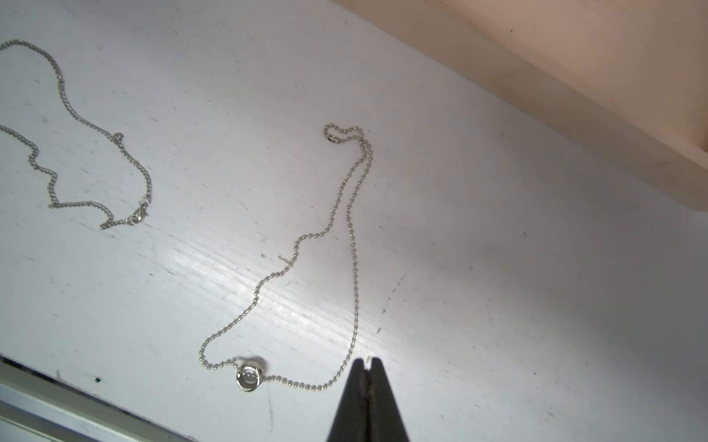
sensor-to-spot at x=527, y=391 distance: 18 cm
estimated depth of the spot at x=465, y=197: 17 cm
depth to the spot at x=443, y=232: 17 cm
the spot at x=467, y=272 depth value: 17 cm
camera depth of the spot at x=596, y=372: 18 cm
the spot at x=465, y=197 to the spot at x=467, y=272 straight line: 5 cm
